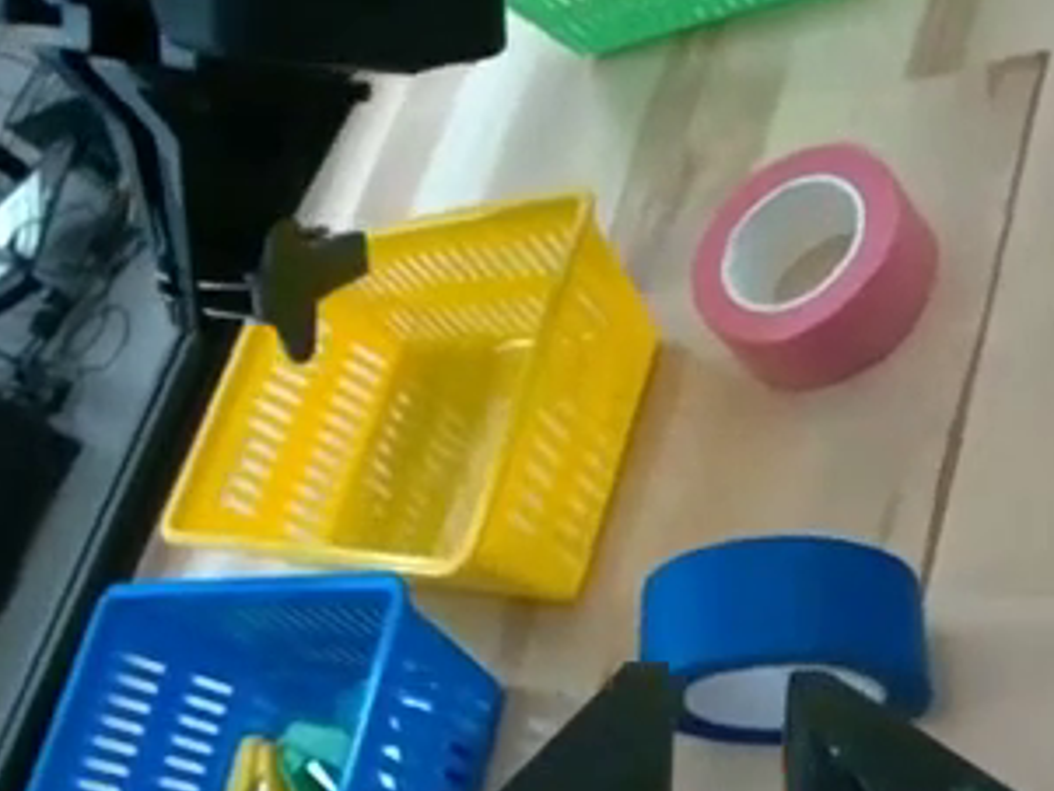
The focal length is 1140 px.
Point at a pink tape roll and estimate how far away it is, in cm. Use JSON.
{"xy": [803, 309], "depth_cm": 28.7}
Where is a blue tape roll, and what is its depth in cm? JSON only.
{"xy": [765, 607], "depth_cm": 21.8}
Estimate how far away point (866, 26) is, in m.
0.352
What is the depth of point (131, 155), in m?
0.298
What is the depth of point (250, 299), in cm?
29.8
